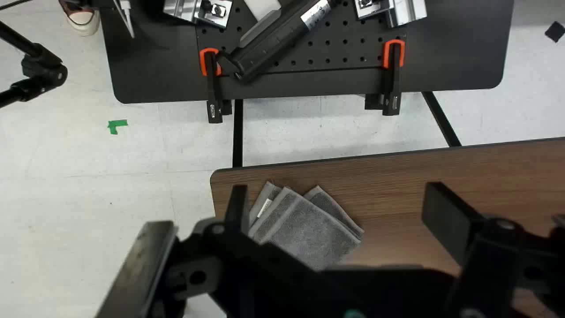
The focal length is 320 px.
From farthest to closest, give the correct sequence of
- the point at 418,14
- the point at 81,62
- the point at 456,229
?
the point at 81,62, the point at 418,14, the point at 456,229

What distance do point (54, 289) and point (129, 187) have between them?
2.103 ft

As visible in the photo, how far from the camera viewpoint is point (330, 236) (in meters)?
0.58

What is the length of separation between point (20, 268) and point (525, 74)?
2.23m

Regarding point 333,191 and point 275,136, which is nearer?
point 333,191

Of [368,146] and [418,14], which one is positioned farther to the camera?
[368,146]

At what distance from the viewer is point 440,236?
0.14m

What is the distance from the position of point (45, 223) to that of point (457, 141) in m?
1.62

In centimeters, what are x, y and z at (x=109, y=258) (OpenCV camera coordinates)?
(-77.6, 43.5, 144.2)

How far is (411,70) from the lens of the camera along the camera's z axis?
50.5cm

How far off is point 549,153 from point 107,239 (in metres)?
1.54

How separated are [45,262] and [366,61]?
5.345 ft

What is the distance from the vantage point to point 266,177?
22.10 inches

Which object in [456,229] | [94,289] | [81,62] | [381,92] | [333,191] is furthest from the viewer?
[94,289]

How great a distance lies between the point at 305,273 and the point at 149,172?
136.1cm

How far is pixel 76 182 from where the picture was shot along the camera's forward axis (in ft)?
4.38

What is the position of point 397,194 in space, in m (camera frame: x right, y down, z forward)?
(0.200, 0.061, 0.569)

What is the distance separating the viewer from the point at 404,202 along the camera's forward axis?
0.57 metres

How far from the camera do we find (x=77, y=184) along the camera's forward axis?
133.8 centimetres

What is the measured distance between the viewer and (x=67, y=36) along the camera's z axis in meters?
1.18

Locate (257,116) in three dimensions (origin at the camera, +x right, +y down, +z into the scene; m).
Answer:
(-0.102, -0.170, 1.261)

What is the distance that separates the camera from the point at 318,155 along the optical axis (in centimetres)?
130.4

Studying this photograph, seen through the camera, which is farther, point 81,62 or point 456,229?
point 81,62
